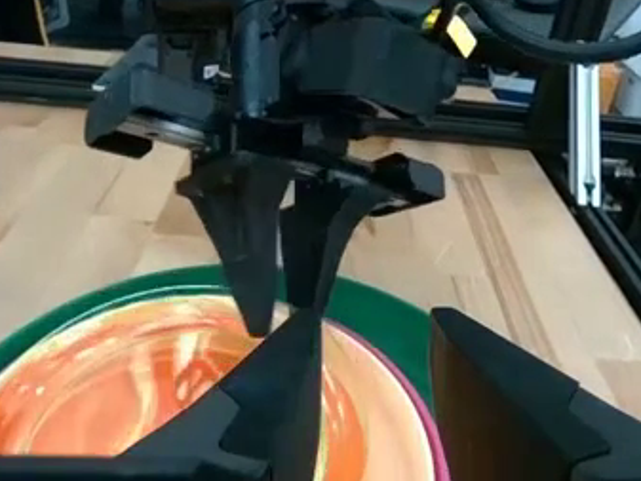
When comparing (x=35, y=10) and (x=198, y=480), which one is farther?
(x=35, y=10)

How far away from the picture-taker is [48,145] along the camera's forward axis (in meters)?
0.536

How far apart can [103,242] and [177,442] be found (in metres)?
0.390

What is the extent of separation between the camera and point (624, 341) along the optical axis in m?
0.391

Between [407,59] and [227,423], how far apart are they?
202mm

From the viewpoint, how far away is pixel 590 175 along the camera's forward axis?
541mm

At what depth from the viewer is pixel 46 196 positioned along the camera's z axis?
0.465 metres

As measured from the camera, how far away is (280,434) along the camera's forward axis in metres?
0.063

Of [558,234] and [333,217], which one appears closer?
[333,217]

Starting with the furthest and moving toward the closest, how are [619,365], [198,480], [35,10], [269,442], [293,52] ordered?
[35,10]
[619,365]
[293,52]
[269,442]
[198,480]

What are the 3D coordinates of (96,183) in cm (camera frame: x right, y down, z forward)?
(-18.0, -4.6, 48.9)

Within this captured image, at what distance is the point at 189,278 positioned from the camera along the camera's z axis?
0.329 m

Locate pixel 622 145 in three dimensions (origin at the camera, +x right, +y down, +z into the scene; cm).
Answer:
(30.3, -9.6, 61.6)

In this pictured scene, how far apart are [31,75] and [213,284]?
16.94 inches

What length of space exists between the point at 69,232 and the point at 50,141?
0.495 feet

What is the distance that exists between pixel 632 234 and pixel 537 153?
0.477ft

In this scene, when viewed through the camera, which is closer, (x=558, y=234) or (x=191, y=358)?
(x=191, y=358)

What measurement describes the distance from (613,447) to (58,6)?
2794 mm

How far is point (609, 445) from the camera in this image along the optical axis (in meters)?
0.061

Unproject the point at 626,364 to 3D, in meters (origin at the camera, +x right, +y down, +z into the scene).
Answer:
(0.185, 0.075, 0.374)

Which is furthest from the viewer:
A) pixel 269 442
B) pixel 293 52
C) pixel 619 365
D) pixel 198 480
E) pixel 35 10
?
pixel 35 10

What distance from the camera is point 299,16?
26.0cm

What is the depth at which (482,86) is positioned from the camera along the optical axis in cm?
77.8
